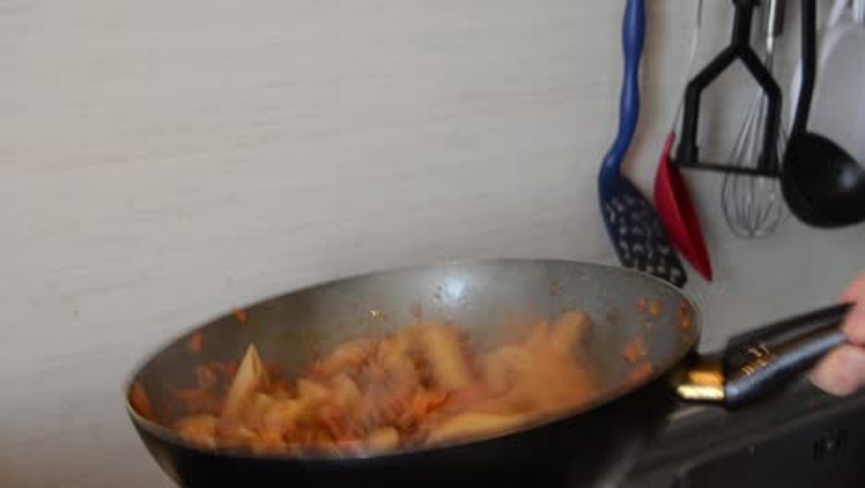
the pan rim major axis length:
26.6 centimeters
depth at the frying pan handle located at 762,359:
74.7 centimeters
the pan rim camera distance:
68.0 centimeters
